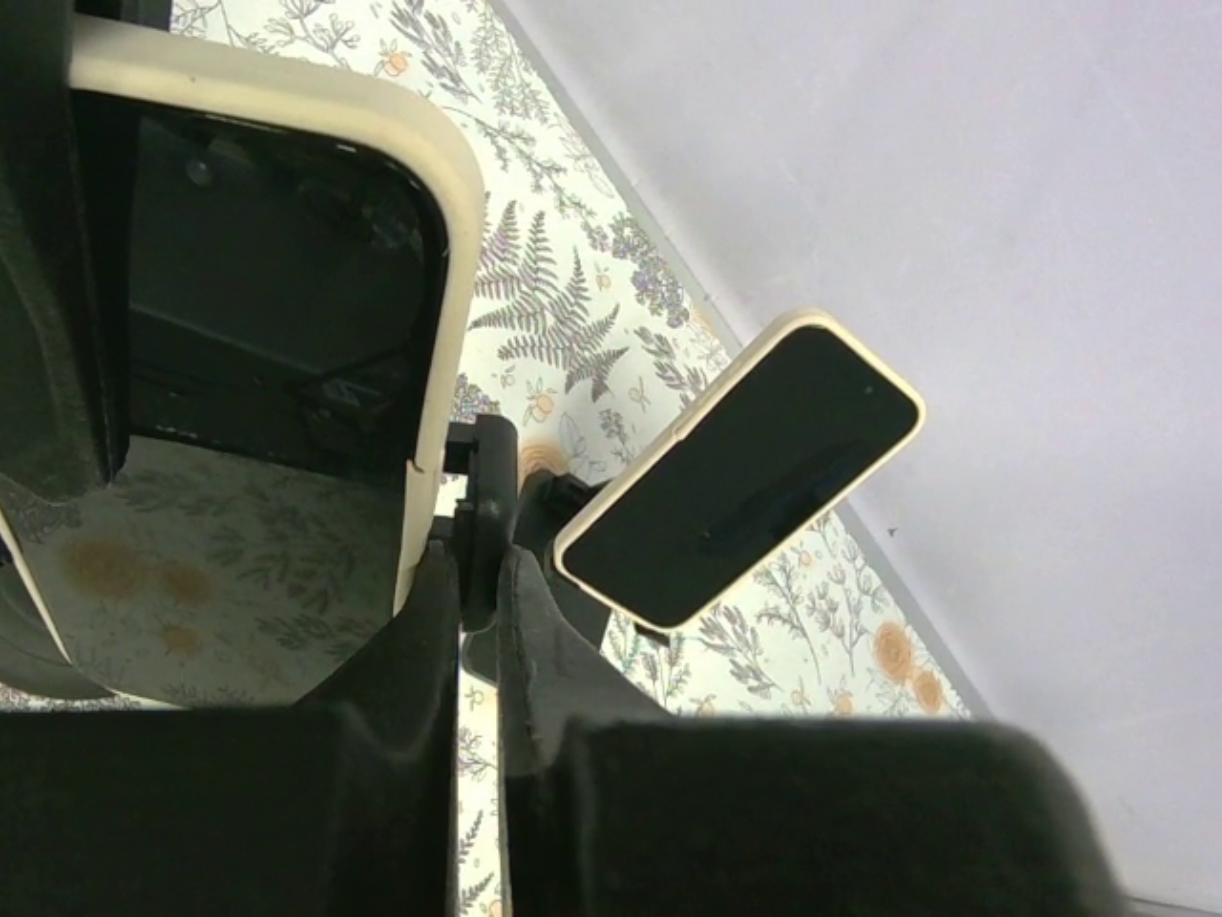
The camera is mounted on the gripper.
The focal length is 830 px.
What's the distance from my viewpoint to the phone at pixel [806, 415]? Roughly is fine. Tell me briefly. In camera coordinates, the phone at pixel [806, 415] has a depth of 12 in.
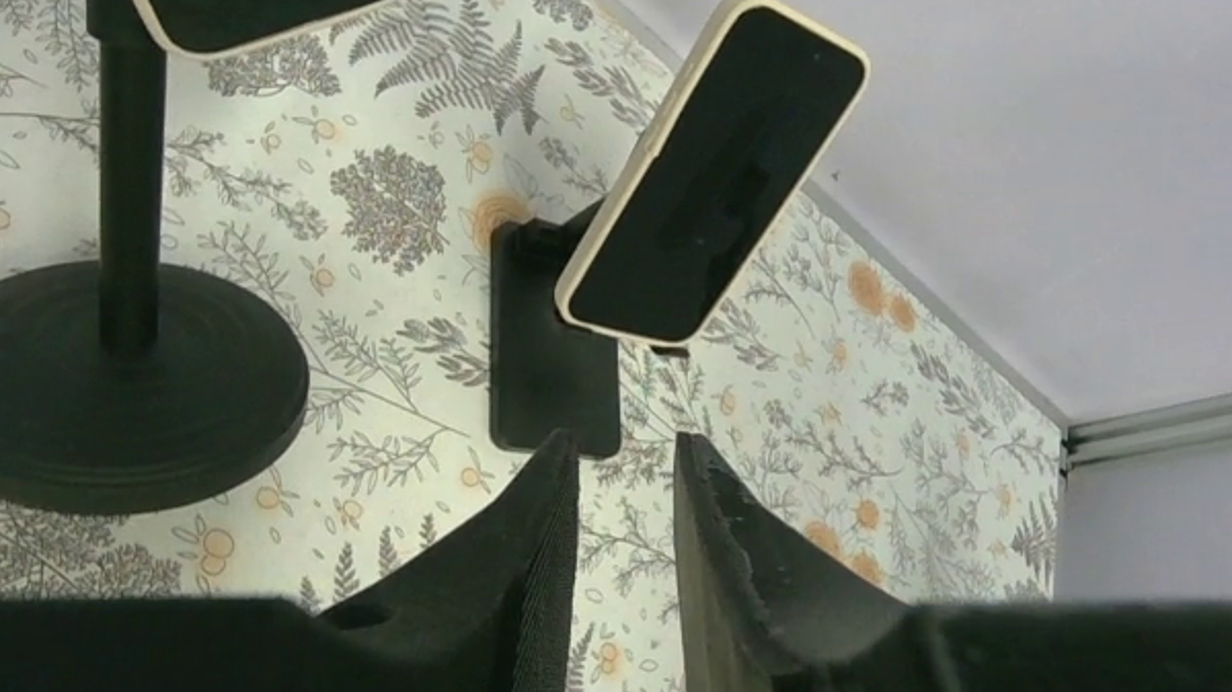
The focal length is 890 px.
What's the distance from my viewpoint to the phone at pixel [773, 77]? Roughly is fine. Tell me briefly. In camera coordinates, the phone at pixel [773, 77] has a depth of 13 in.
